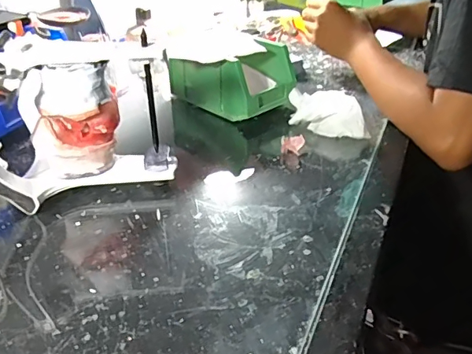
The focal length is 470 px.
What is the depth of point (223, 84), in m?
0.631
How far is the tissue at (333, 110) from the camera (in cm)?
60.9
